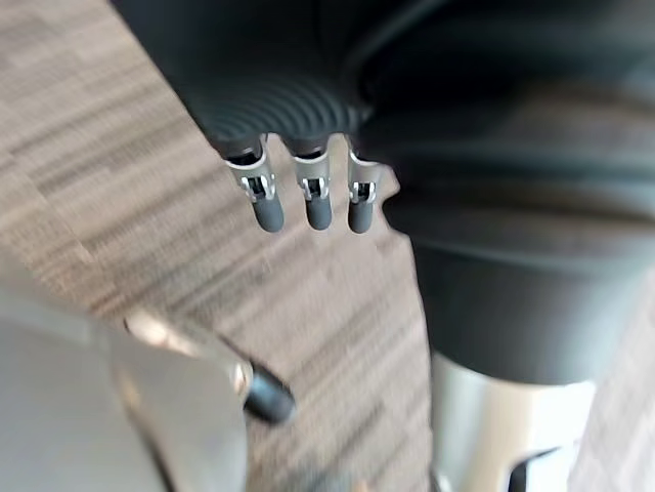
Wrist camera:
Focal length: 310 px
| closest to lens, the point at (193, 191) or the point at (68, 327) | The point at (68, 327). |
| farther target (the point at (46, 477), the point at (383, 354)) | The point at (383, 354). |
| the point at (217, 237) depth | 0.55 m. |
| the point at (252, 257) z-depth | 0.55 m. |
| 3D distance between the point at (217, 237) and the point at (252, 257) | 0.07 m. |
| the point at (384, 258) distance to camera | 0.62 m. |
